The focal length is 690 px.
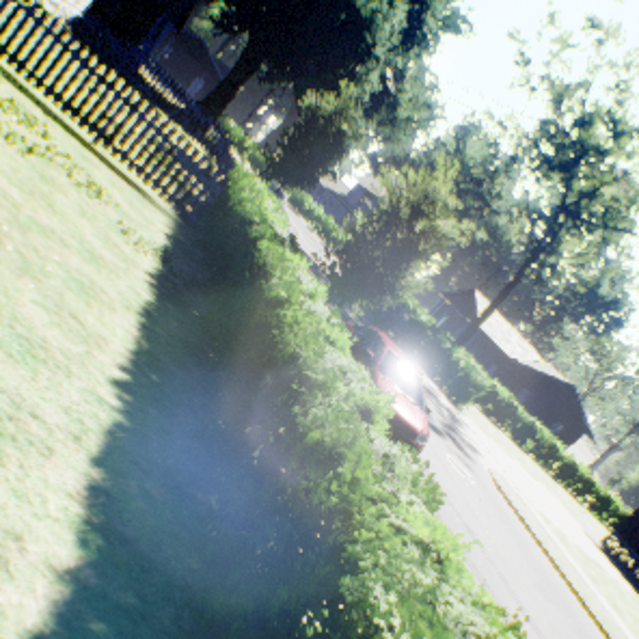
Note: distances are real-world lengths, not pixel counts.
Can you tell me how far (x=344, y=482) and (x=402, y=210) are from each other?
43.2 feet

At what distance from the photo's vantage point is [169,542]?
5.56m

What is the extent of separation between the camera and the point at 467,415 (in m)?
38.6

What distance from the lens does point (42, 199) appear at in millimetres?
10787

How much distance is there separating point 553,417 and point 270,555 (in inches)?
2400

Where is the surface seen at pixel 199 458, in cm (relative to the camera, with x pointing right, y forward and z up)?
(-119, 679, -142)

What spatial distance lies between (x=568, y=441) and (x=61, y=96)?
56.2 meters

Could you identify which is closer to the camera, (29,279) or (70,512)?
(70,512)

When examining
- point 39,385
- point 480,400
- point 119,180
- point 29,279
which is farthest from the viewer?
point 480,400

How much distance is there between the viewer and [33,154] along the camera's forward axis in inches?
489

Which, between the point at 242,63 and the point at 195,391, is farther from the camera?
the point at 242,63

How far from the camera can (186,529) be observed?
593 cm

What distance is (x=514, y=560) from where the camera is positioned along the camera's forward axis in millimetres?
15769

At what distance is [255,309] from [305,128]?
83.1 ft

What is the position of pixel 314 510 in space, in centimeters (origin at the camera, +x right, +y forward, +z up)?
(-3, 483, -139)

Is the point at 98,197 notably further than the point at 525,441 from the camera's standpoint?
No

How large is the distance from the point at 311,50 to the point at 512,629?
182 feet

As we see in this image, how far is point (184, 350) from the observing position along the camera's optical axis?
9.99 metres

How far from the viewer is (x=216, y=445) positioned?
6.93 metres

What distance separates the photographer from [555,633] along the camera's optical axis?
42.6ft

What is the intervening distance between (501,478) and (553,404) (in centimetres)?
3760

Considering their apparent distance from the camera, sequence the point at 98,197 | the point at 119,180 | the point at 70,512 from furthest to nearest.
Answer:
the point at 119,180 > the point at 98,197 > the point at 70,512

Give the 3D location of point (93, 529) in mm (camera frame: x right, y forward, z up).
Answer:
(-1663, 4966, -1574)
